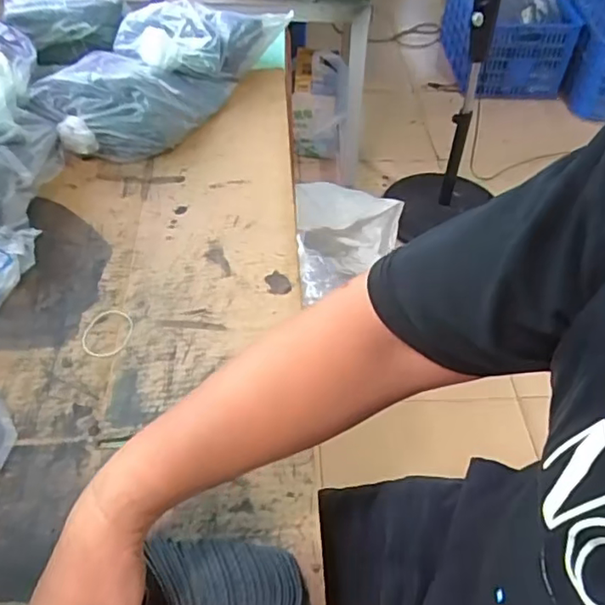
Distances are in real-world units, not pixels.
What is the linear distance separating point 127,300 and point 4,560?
0.919 feet

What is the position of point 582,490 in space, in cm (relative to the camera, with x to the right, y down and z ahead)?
(11.9, 8.0, 24.9)

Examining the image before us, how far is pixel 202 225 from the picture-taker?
71.5 centimetres

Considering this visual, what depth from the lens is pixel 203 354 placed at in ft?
1.918

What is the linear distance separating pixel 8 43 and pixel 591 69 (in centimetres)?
201.0

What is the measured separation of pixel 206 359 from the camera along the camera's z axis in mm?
580

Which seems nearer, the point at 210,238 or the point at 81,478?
the point at 81,478

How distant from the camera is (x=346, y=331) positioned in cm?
35.2

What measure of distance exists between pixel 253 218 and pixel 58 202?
0.869ft

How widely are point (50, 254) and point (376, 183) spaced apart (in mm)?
1543

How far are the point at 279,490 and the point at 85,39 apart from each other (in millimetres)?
827

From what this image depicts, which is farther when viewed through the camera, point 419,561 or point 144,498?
point 419,561

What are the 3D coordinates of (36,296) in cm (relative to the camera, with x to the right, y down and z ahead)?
(-29.4, -0.6, 65.2)

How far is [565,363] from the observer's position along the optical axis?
0.920ft

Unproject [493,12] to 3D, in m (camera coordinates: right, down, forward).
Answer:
(0.464, -0.706, 1.430)

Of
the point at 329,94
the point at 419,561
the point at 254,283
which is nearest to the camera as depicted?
the point at 419,561

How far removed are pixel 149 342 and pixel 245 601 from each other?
0.927ft

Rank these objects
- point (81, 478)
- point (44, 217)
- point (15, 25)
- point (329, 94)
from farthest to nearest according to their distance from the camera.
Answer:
point (329, 94) → point (15, 25) → point (44, 217) → point (81, 478)

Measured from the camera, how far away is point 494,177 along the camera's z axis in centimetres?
199.3

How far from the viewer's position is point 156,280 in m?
0.660

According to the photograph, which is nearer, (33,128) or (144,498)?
(144,498)

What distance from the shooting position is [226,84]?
35.05 inches

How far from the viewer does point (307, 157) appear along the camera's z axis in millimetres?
2009
